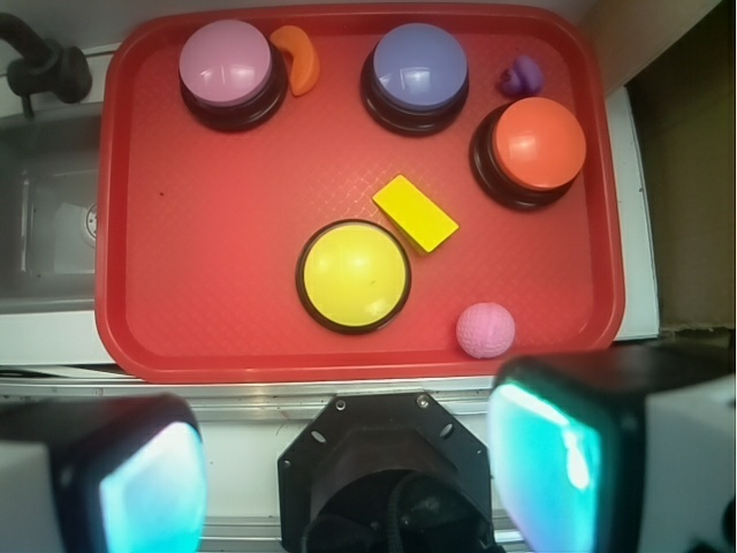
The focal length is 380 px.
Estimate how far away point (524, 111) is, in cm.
27.7
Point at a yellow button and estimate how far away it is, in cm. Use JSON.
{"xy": [354, 273], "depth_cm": 27.0}
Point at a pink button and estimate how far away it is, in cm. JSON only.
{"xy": [228, 66], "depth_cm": 27.9}
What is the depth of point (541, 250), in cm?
30.2
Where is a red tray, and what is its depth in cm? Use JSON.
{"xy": [127, 230], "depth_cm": 29.8}
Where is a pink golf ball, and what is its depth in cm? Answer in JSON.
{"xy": [484, 330], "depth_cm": 27.0}
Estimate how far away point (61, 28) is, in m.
0.29
